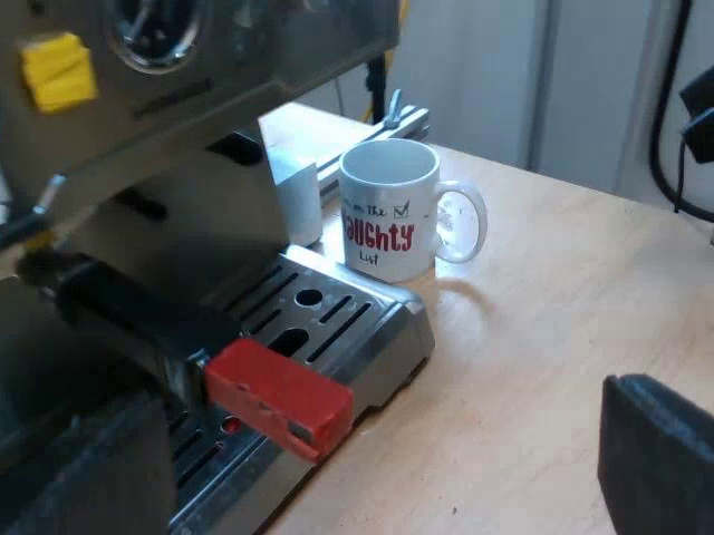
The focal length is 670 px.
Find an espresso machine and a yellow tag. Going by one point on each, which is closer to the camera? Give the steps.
Espresso machine: at (167, 123), depth ≈ 25.5 cm
Yellow tag: at (56, 69), depth ≈ 20.7 cm
Compare the depths: 20.7 < 25.5
Closer: yellow tag
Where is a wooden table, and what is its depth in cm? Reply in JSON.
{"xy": [536, 334], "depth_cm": 50.9}
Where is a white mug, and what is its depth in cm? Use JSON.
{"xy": [391, 212], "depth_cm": 52.3}
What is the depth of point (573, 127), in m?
1.299
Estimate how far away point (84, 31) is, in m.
0.215
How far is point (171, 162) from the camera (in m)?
0.263
